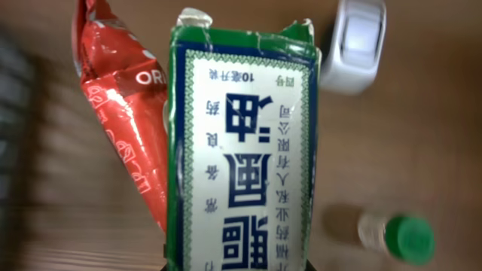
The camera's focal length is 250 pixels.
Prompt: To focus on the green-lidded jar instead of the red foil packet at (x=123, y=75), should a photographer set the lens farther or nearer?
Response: Farther

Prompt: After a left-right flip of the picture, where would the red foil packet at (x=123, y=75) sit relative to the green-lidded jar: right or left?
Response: Right

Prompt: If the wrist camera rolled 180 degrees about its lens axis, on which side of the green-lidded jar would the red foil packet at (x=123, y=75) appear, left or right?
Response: Right

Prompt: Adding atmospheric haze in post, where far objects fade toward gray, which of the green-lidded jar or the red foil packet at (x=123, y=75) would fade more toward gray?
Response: The green-lidded jar

